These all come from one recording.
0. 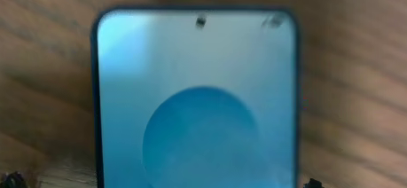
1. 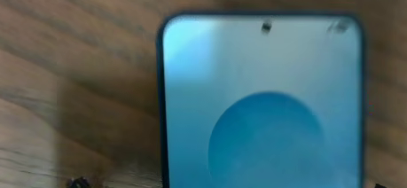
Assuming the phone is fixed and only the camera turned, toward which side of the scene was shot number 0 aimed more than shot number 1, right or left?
right

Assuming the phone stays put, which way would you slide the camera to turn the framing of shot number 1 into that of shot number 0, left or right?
right

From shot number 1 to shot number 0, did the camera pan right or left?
right

